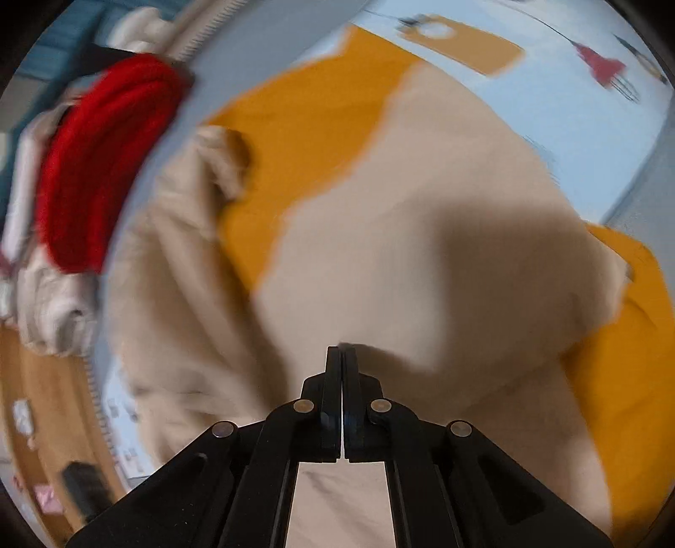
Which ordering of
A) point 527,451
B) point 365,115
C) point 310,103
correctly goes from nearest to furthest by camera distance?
point 527,451 → point 365,115 → point 310,103

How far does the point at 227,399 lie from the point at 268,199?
142 millimetres

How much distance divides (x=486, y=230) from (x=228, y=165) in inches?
7.56

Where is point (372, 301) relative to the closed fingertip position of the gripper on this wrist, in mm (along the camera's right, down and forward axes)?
(16, -29, 2)

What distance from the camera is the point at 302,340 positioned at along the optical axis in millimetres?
149

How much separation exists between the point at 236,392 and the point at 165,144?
1.565ft

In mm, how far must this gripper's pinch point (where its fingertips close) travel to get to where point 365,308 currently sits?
28

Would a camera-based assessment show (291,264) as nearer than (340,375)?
No

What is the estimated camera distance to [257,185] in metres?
0.179

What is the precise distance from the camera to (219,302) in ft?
0.531

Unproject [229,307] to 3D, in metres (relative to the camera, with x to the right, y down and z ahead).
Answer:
(-0.073, 0.014, 0.163)

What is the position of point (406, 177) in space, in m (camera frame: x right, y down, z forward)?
(0.036, -0.057, 0.126)

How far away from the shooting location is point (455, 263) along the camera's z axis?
114 millimetres

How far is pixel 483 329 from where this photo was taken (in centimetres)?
10.6

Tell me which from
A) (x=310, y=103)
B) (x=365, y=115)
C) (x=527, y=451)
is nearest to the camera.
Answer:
(x=527, y=451)

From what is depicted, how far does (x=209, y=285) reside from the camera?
0.164m

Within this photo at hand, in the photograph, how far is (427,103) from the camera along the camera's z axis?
0.121 meters

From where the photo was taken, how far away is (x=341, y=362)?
0.112 metres

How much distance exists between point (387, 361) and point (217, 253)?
5.43 inches

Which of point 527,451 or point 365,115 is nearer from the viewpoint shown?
point 527,451

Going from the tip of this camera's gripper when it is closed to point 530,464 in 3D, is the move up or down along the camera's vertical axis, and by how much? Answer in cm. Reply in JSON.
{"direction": "down", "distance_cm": 5.7}

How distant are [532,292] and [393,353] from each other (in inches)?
2.93

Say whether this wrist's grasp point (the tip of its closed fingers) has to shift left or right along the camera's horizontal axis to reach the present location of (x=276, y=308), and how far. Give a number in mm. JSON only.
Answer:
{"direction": "left", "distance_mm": 40}

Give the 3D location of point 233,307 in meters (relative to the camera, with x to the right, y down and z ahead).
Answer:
(-0.071, 0.014, 0.165)

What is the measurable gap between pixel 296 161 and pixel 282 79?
112 millimetres

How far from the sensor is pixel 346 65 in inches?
5.93

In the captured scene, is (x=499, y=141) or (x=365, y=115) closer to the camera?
(x=499, y=141)
